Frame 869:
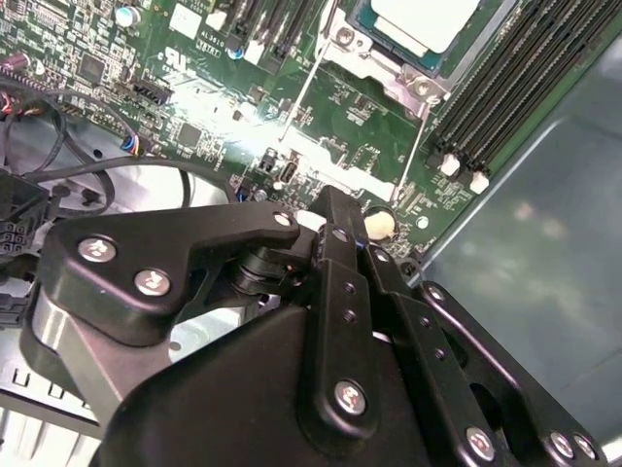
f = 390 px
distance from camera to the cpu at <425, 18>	17.8 centimetres
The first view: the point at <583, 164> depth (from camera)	17.2 centimetres
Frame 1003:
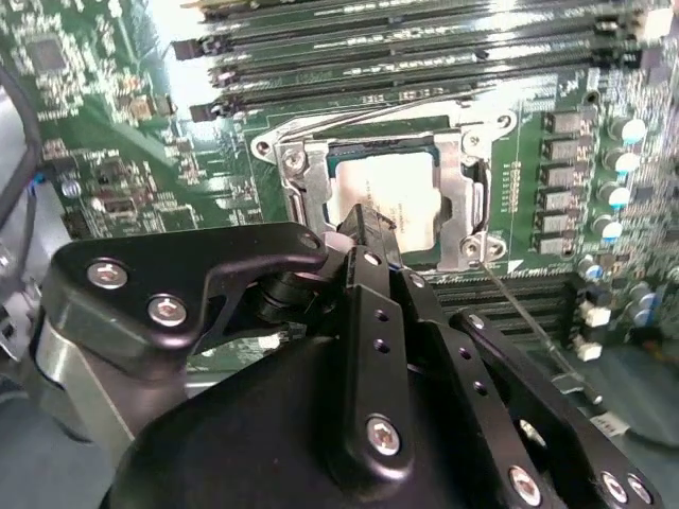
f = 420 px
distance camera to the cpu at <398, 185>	16.8 centimetres
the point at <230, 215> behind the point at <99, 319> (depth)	12.3 centimetres
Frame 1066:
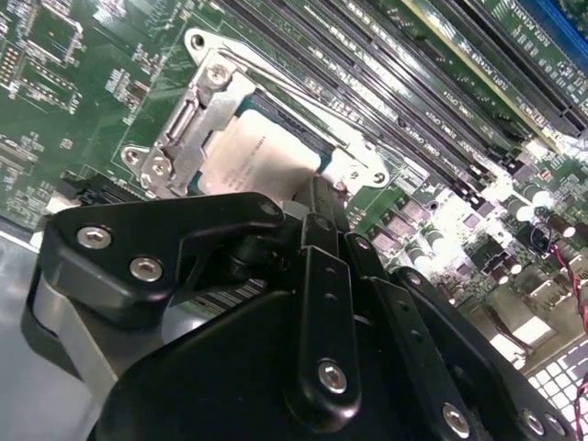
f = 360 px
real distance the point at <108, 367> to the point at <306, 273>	4.5 centimetres
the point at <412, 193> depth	17.2 centimetres
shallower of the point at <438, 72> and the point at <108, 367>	The point at <108, 367>
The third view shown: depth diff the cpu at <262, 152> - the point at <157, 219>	6.8 centimetres
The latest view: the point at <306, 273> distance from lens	8.8 centimetres
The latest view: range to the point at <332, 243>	11.7 centimetres
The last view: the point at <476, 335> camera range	10.4 centimetres
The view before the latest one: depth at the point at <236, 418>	6.2 centimetres
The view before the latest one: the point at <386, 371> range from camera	7.6 centimetres
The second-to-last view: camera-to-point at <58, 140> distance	17.3 centimetres
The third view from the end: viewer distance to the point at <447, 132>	20.9 centimetres
